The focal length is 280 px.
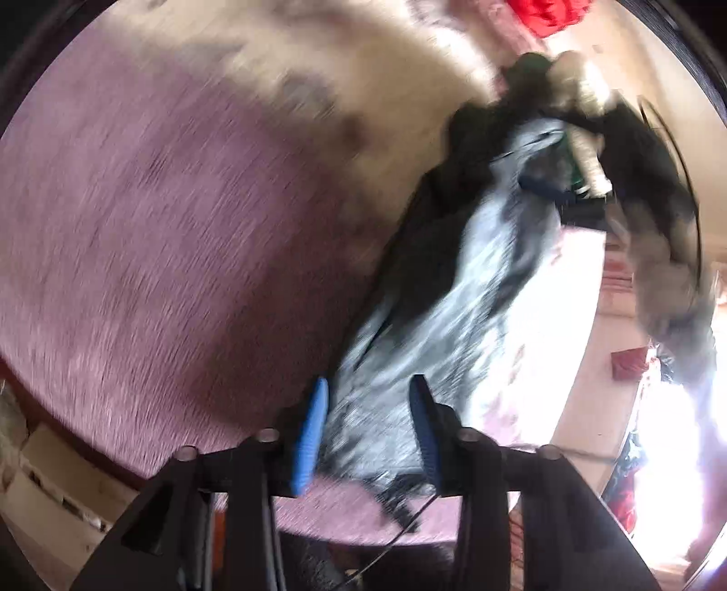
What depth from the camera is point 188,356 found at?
161 mm

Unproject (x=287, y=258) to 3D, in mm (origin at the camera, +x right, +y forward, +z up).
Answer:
(-59, 196, 32)

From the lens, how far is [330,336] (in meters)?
0.216

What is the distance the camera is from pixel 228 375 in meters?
0.177

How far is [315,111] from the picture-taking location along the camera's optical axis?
0.627 ft

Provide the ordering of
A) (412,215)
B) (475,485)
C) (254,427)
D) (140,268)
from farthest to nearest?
(412,215)
(254,427)
(140,268)
(475,485)

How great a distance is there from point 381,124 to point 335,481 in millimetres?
338

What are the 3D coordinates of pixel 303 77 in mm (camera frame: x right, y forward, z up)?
(-57, 179, 197)

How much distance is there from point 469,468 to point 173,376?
0.619ft

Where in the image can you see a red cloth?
(550,16)

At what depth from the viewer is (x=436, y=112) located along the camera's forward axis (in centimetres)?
26.6

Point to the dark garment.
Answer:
[454, 291]

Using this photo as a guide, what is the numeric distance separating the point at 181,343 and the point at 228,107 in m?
0.177

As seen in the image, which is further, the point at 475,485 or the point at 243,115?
the point at 243,115

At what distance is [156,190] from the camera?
0.447 feet

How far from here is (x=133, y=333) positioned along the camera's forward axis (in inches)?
5.42

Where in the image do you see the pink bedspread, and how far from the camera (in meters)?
[150, 237], 0.139 meters

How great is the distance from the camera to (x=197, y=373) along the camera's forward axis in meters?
0.165

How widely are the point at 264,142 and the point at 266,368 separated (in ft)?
0.555

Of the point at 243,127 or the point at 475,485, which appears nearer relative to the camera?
the point at 475,485
